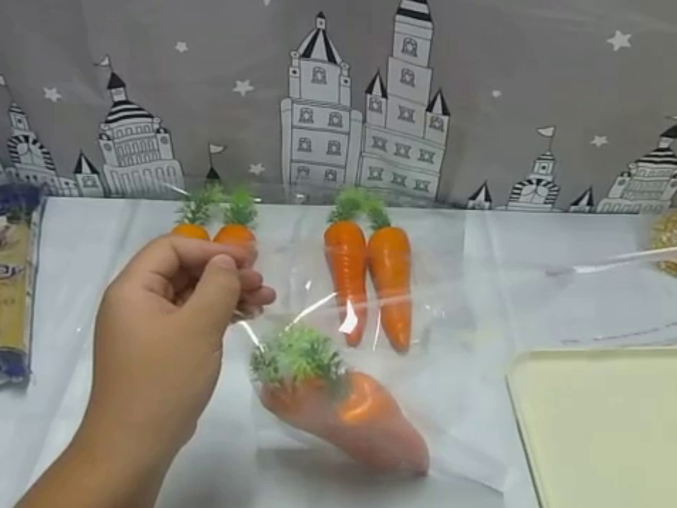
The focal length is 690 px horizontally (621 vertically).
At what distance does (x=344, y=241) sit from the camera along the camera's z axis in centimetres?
70.1

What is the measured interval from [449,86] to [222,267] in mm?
374

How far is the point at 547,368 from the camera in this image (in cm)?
63.5

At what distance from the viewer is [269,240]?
2.388ft

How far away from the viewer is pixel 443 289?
2.255ft

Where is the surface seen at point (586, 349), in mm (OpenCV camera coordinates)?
(233, 98, 653)

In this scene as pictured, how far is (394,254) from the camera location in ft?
2.30

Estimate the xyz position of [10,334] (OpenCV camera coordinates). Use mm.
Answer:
(-282, 75, 608)

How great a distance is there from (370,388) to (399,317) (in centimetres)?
20.5

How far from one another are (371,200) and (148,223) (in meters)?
0.24

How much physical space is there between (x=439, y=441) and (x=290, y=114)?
0.40 metres

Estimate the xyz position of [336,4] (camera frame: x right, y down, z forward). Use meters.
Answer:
(-0.002, -0.264, 0.627)

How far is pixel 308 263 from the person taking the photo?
2.298 feet

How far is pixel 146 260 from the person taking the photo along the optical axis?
1.255 feet

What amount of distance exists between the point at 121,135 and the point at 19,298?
8.31 inches

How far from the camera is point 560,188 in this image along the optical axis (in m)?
0.77

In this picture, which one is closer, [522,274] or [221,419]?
[221,419]

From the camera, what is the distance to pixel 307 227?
0.73 metres

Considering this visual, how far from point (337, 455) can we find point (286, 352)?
0.17 m
